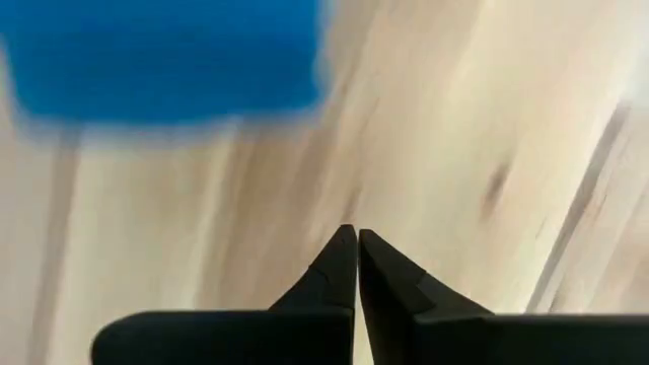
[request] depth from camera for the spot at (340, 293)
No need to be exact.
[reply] 0.06 m
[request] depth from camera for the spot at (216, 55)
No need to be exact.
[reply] 0.12 m
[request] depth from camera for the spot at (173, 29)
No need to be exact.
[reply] 0.11 m
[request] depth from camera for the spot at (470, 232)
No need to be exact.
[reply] 0.16 m
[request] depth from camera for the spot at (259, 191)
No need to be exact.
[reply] 0.13 m
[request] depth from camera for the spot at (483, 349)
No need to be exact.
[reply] 0.04 m
